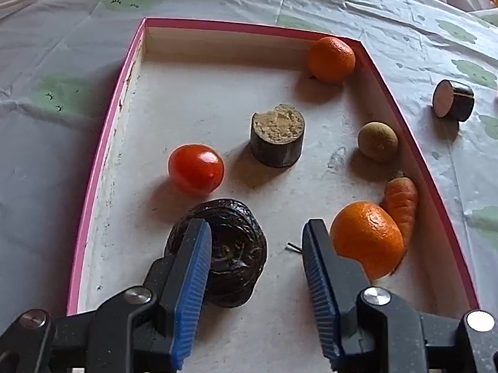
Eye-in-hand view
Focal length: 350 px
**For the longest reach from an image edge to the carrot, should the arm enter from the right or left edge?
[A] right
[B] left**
B

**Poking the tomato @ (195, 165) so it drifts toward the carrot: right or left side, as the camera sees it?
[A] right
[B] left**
B

